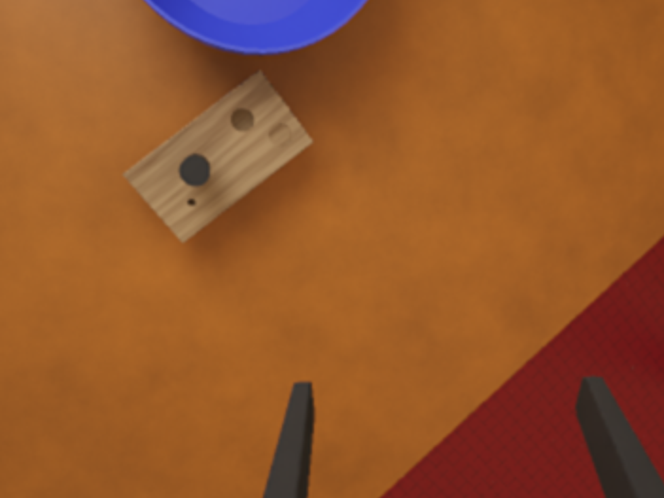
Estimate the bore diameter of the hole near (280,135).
Approximately 14 mm.
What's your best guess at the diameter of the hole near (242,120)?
Approximately 14 mm.
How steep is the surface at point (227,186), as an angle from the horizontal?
Approximately 0°.
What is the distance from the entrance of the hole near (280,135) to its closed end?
Approximately 4 mm.
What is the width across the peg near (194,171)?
Approximately 17 mm.
